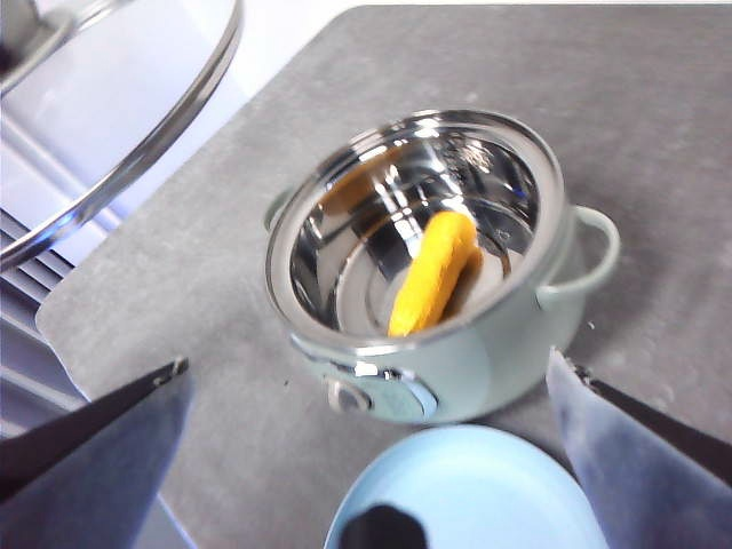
Out of the light-blue round plate seen at (502, 492) and the sage-green steamer pot seen at (479, 366), the TCP is closer to the sage-green steamer pot.
The along-axis distance from the fingertips to the yellow-orange corn cob seen at (432, 272) works out to 269mm.
The lateral offset of the yellow-orange corn cob seen at (432, 272) from the gripper fingertips is 47mm right.
